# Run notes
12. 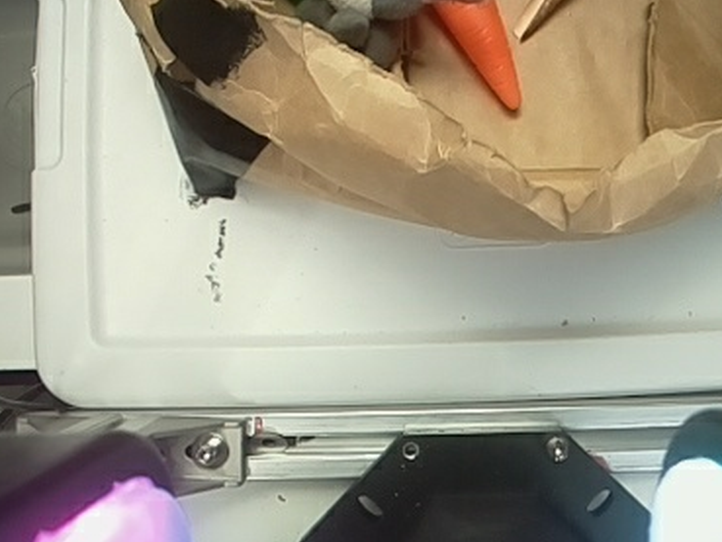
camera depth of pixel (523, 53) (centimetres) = 28
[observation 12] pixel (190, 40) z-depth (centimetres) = 17
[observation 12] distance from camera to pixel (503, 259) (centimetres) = 28
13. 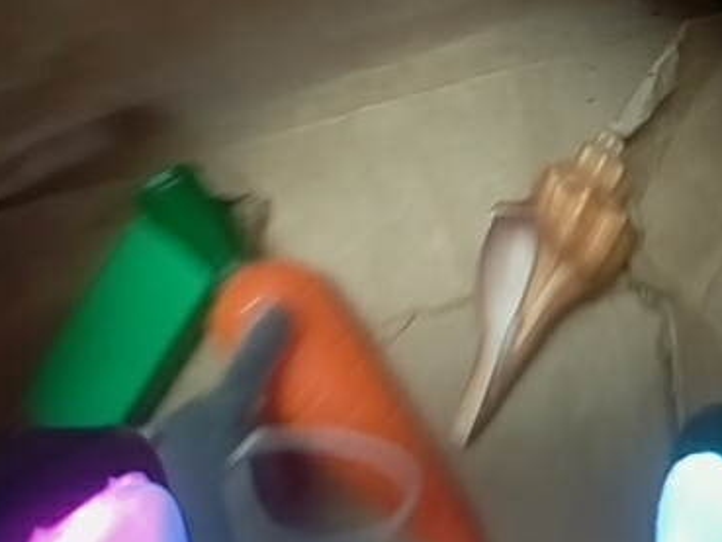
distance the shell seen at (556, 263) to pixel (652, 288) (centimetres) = 4
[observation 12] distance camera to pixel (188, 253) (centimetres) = 29
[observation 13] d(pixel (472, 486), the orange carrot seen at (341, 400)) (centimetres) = 5
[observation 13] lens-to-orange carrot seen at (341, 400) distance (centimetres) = 15
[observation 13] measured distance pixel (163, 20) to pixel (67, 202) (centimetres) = 7
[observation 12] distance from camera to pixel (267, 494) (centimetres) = 29
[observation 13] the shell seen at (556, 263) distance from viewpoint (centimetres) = 15
